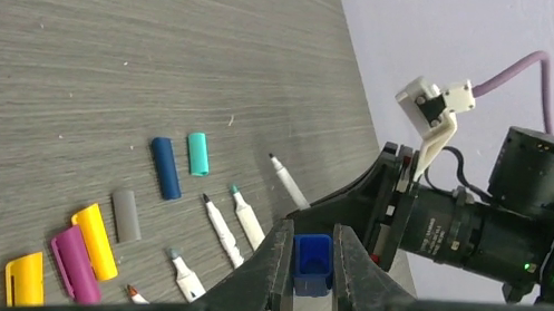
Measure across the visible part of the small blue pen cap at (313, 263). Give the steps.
Real size ≈ 1.8 cm
Opposite edges: (313, 234), (313, 297)
Size in pixels = 297 - 234 = 63 px
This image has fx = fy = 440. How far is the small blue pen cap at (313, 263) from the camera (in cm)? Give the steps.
Distance from the camera = focal length · real size / size in pixels = 440 · 1.8 / 63 = 12.6 cm
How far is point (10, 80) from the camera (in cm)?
22.3
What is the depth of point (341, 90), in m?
0.584
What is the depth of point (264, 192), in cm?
39.0
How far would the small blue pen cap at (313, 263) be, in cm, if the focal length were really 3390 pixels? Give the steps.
Distance from the camera = focal length · real size / size in pixels = 3390 · 1.8 / 63 = 96.9 cm
